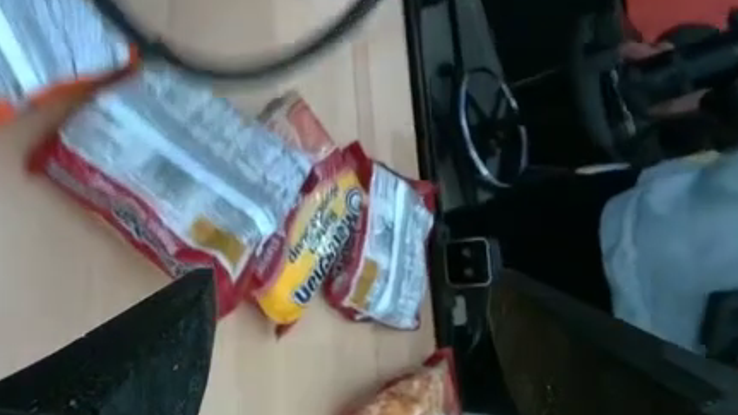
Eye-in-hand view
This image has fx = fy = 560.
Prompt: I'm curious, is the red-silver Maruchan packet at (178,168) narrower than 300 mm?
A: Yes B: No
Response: A

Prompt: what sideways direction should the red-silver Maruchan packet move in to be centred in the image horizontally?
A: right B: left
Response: A

